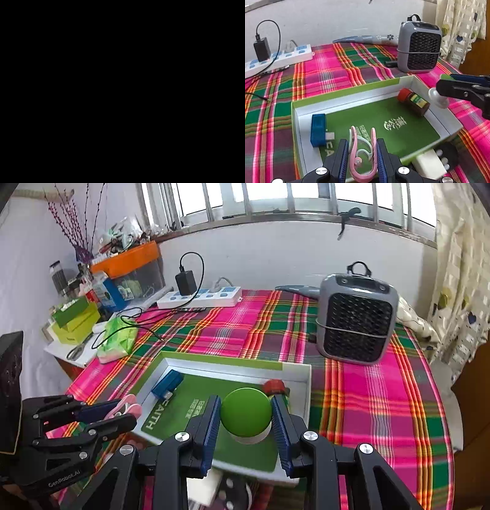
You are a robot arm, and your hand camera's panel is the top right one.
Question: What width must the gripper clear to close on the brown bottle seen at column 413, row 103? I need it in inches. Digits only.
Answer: 1.0

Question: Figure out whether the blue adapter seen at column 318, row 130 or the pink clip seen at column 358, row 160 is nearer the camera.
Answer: pink clip

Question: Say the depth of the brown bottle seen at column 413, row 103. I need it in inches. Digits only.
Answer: 9.2

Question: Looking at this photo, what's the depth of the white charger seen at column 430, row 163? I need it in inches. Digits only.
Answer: 6.1

